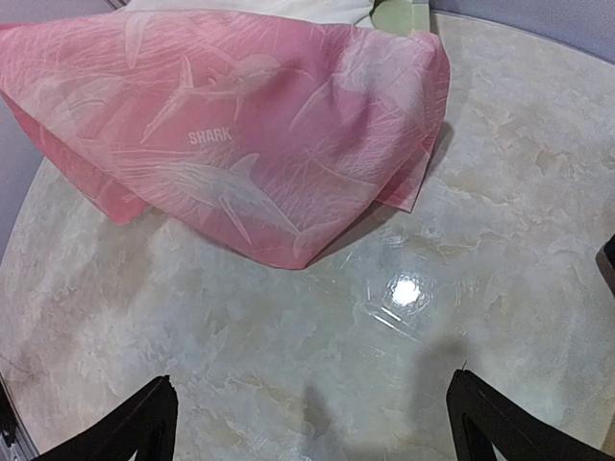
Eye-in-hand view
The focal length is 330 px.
**Question:** I need the distance between the fingertips and the larger white garment at column 323, row 12.
1) 338 mm
2) 605 mm
**Answer:** 1) 338 mm

**Question:** Give me the side offset to the pink garment at column 259, row 127, measured from the fingertips.
1) right by 25 mm
2) left by 25 mm
**Answer:** 2) left by 25 mm

**Question:** How far ahead, along the approach direction, is the pink garment at column 259, row 127 from the gripper fingers?
1) 34 mm
2) 104 mm
3) 19 mm
4) 59 mm
**Answer:** 2) 104 mm

